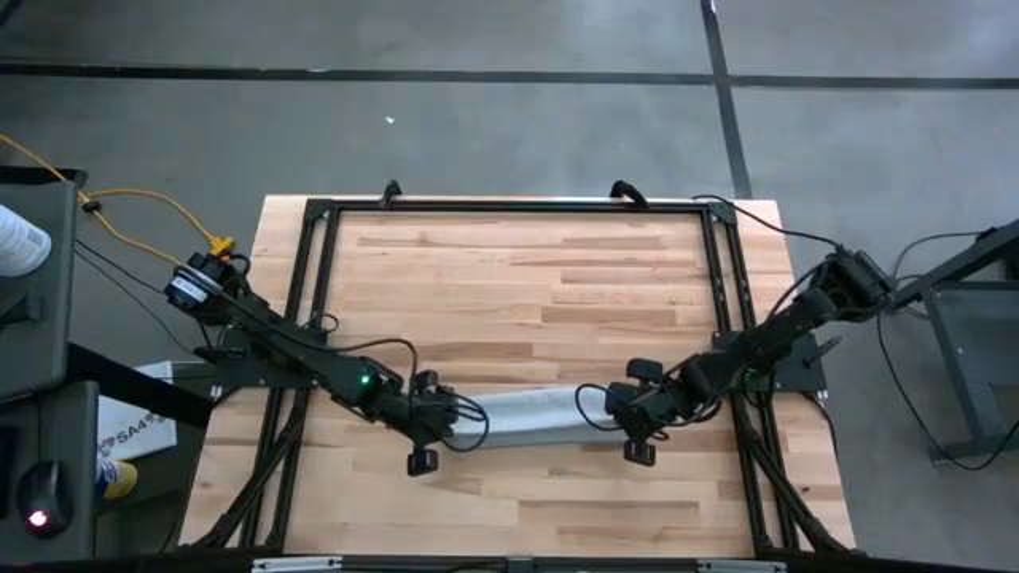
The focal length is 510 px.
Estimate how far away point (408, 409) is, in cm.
72.8
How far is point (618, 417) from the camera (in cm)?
83.5
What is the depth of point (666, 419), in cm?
76.9
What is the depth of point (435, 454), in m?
0.830
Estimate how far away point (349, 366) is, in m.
0.741
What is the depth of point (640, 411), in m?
0.760
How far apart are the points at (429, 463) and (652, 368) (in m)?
0.432
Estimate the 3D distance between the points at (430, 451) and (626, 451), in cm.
32.7
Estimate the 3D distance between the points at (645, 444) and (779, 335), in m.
0.296
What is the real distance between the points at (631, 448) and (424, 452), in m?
0.344
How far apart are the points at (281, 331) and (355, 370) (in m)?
0.119
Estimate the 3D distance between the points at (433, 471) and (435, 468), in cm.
0.6
